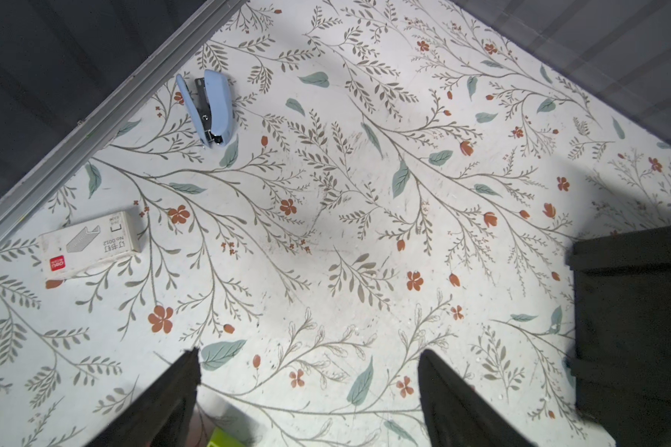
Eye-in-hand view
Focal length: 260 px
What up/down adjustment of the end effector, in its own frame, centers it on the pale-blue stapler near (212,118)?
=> Up 6.3 centimetres.
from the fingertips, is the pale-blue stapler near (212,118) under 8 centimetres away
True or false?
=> False.
